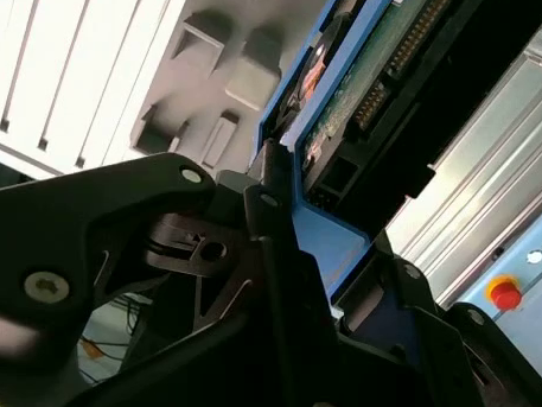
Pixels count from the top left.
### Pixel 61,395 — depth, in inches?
It's roughly 2.7 inches from the lens.

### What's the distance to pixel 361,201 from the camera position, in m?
I'd say 0.138 metres.

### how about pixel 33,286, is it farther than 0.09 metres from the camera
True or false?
False.

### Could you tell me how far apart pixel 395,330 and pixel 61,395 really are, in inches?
roughly 2.8 inches

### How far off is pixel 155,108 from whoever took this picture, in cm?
Maybe 45.3 centimetres.

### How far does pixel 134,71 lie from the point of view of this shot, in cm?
About 44.6 centimetres from the camera.

